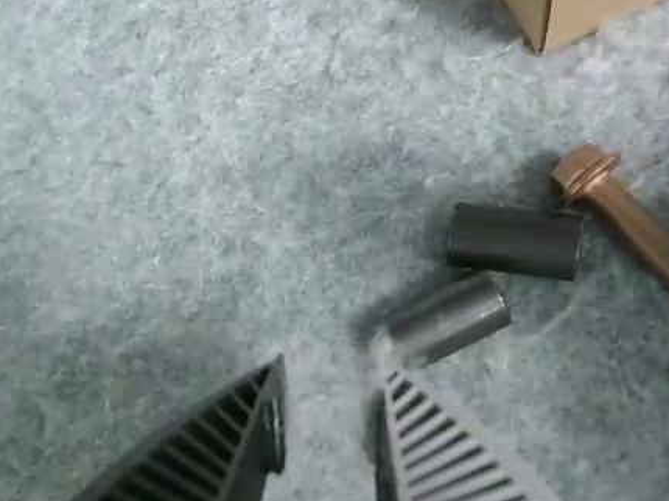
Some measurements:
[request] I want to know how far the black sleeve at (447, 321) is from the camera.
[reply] Its depth is about 0.180 m.
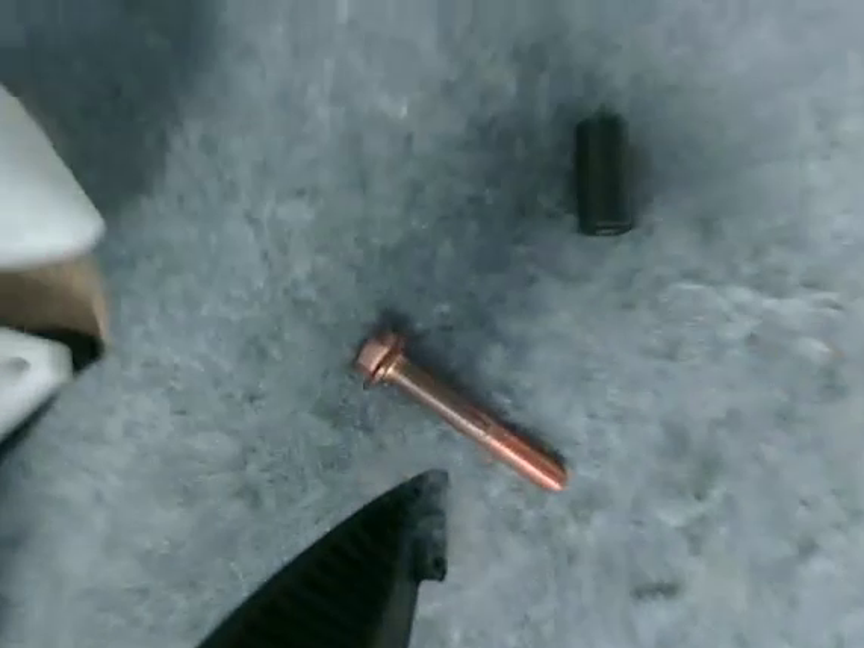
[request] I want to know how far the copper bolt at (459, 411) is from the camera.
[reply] Its depth is about 0.205 m.
